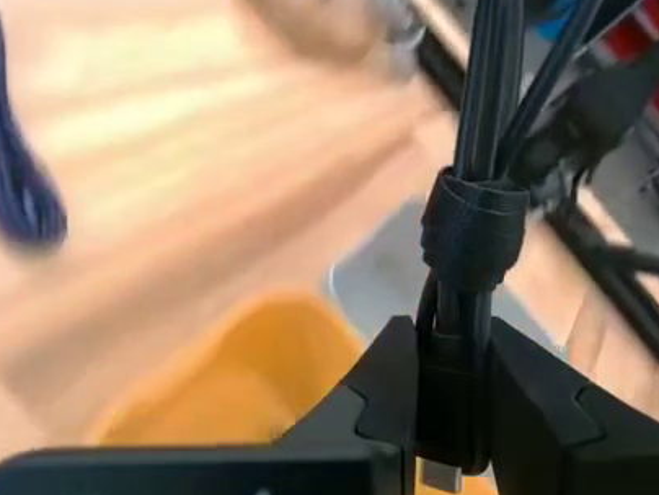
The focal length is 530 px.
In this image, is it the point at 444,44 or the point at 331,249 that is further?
the point at 444,44

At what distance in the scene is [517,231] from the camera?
0.279ft

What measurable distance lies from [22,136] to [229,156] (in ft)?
0.420

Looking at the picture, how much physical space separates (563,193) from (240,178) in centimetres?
42.0

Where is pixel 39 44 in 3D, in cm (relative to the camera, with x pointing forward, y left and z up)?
(36.6, 18.3, 12.9)

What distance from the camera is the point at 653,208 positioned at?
3.379 m

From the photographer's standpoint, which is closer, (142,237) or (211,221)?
(142,237)

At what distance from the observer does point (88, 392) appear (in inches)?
10.94

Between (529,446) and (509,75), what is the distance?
0.188 ft

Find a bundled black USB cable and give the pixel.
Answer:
[485,102]

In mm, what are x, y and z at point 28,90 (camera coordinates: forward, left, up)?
(345, 179, 94)

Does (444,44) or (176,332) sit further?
(444,44)

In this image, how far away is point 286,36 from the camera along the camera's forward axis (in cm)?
51.6

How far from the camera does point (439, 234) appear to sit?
0.286ft

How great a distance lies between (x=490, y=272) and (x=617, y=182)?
3653 mm

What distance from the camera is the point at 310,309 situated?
10.95 inches

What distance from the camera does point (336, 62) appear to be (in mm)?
541

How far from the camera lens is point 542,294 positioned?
0.549 m
